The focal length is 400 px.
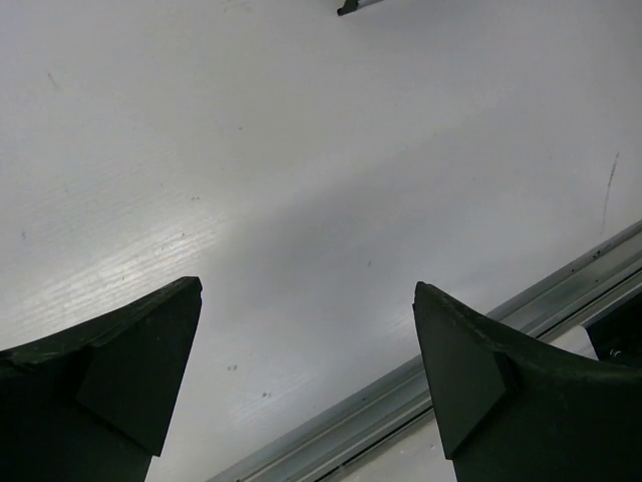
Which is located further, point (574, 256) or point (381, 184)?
point (574, 256)

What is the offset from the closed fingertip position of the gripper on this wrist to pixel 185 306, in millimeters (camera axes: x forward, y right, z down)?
(-15, -41, 5)

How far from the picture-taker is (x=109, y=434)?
88mm

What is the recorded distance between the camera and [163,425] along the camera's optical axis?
0.386ft

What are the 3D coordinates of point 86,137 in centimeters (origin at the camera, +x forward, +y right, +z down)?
(34.0, -20.4, -9.3)

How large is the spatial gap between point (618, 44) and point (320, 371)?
1.651 feet

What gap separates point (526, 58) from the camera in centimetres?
43.0

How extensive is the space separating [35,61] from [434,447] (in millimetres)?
520

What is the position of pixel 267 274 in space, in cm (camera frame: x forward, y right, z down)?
(37.4, -5.1, 2.8)

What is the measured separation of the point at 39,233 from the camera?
1.092ft

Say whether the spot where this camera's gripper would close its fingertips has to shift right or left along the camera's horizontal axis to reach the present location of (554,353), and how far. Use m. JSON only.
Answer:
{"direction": "right", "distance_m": 0.053}

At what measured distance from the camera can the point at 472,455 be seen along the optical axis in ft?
0.30

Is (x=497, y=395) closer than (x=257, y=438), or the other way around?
(x=497, y=395)

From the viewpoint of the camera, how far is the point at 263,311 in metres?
0.37

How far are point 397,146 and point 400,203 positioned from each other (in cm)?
5.8

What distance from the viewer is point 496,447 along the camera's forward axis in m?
0.08

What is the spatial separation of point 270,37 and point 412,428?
1.361ft

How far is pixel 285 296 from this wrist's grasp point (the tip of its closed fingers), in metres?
0.23

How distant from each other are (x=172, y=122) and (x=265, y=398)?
0.27m

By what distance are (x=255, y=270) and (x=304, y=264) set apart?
47mm

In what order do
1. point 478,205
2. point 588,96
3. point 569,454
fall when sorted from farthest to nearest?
1. point 588,96
2. point 478,205
3. point 569,454

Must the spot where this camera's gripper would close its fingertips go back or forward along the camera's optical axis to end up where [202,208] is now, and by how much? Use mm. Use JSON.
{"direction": "forward", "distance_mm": 211}

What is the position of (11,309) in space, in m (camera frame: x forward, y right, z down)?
(0.329, -0.261, 0.055)

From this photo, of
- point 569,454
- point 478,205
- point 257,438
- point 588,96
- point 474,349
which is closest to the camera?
point 569,454

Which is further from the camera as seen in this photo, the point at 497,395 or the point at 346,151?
the point at 346,151

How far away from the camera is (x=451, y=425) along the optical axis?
0.11 meters

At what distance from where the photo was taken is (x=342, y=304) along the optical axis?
1.279ft
